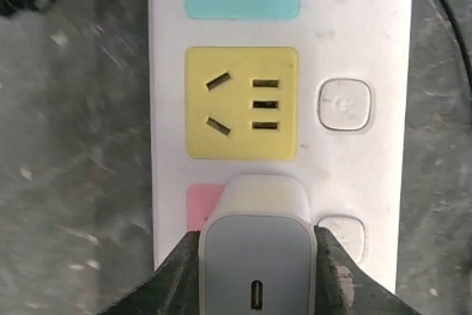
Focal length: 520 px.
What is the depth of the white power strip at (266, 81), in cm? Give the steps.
Real span ≈ 7.6 cm
Edges: (151, 75), (405, 89)
Apparent span = √((405 - 151)² + (89 - 75)²) = 254 px
Distance = focal length · real span / apparent span = 520 · 7.6 / 254 = 15.6 cm
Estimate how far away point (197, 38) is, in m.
0.151
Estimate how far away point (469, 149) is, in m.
0.277
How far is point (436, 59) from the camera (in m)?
0.254
